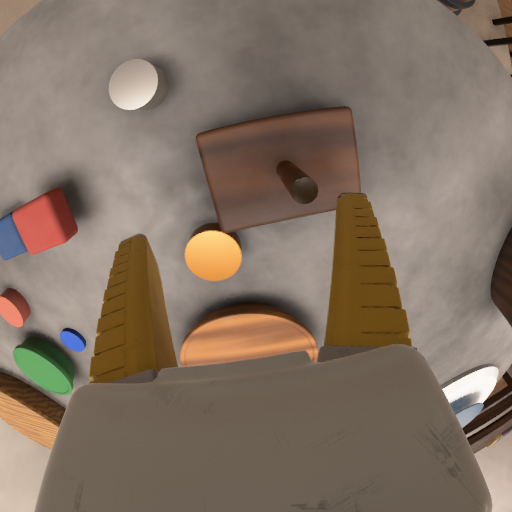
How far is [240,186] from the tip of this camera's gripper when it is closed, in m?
0.060

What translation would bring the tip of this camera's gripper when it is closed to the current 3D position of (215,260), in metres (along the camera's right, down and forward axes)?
(-0.030, 0.020, 0.083)

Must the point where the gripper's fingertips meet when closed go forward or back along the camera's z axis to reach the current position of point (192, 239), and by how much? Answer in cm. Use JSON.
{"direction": "forward", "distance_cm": 7.1}

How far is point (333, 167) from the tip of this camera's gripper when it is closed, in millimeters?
101

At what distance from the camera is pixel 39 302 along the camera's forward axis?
0.291 m

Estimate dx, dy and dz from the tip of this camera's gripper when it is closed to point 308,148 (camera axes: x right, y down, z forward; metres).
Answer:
(0.050, -0.070, 0.030)

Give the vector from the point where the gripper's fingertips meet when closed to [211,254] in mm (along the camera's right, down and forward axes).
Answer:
(-33, 14, 80)

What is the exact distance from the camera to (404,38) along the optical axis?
167mm

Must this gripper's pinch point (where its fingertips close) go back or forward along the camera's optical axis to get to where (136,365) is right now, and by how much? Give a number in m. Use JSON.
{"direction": "back", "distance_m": 0.100}

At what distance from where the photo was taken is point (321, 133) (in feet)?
0.630

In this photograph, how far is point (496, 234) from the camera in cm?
27.7

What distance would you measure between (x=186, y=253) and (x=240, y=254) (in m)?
0.051

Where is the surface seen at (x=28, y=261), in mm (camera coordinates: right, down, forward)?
(-299, 7, 260)

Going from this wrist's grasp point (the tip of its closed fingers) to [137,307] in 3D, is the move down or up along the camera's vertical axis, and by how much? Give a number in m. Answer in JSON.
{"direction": "down", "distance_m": 0.035}

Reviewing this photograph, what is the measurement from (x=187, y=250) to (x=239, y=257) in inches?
1.95

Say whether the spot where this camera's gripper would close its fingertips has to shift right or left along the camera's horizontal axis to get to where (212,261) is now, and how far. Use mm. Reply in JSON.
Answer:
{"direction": "left", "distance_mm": 33}

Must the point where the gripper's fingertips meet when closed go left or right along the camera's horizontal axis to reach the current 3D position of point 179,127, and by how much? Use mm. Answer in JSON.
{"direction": "left", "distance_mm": 59}

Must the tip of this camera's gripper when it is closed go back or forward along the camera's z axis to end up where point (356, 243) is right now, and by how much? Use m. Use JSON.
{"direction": "back", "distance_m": 0.066}

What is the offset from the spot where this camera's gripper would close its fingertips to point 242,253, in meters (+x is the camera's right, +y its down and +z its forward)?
(-0.005, 0.013, 0.104)

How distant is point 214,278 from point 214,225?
5.3cm
